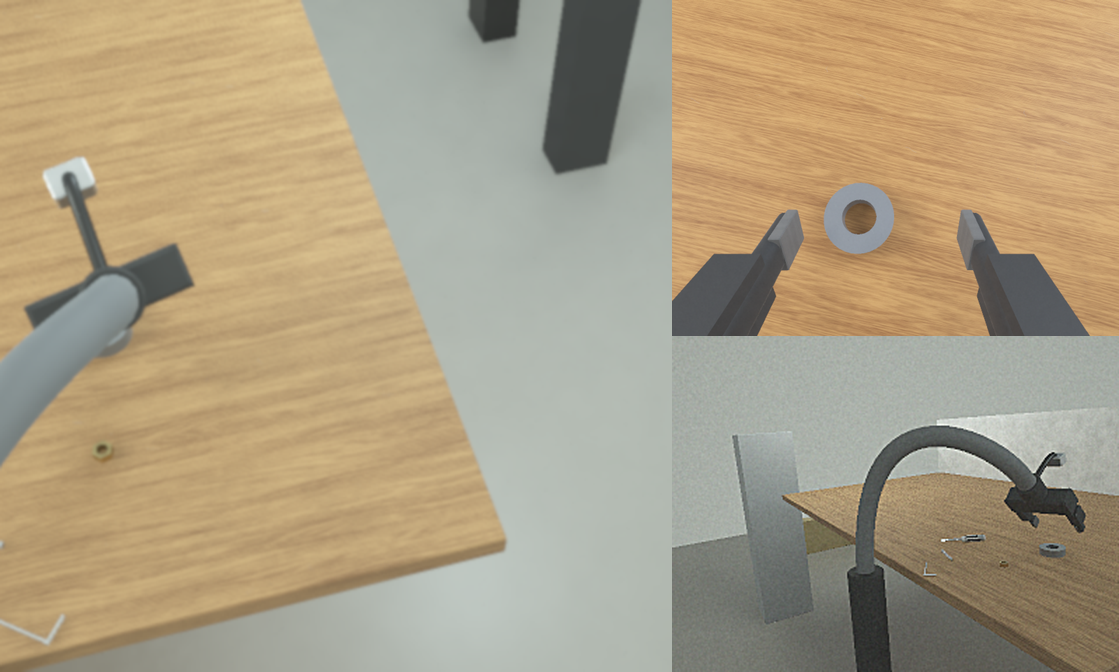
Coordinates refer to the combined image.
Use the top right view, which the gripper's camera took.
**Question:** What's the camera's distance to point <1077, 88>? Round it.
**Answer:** 31 cm.

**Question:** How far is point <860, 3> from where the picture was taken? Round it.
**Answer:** 33 cm.

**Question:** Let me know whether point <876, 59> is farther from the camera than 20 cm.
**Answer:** Yes.

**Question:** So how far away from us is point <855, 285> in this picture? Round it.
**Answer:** 21 cm.

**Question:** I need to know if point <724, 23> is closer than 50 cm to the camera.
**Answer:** Yes.

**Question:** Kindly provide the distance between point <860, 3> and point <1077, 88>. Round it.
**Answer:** 32 cm.

